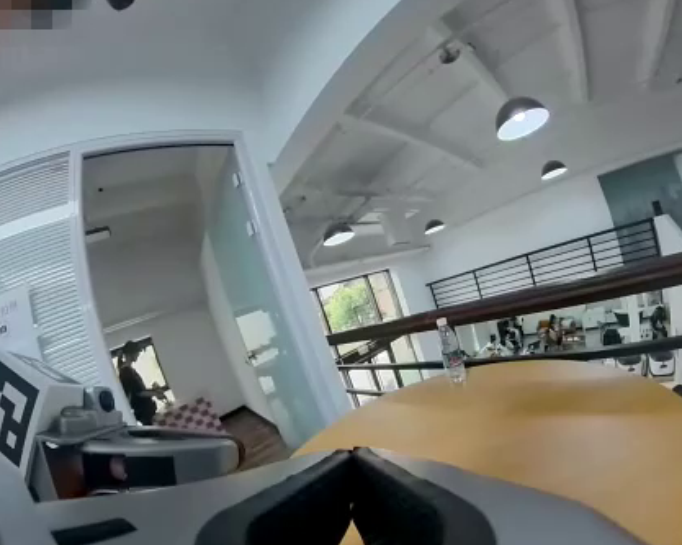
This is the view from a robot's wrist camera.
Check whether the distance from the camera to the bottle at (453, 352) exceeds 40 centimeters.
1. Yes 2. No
1. Yes
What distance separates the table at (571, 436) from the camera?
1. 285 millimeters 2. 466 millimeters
1. 285 millimeters
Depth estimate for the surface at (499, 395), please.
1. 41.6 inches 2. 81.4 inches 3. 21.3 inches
3. 21.3 inches
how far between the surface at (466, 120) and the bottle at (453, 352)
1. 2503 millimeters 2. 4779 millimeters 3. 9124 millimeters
2. 4779 millimeters
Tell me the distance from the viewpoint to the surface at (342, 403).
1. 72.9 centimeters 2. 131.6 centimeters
2. 131.6 centimeters
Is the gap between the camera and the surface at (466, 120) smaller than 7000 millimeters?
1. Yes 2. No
1. Yes
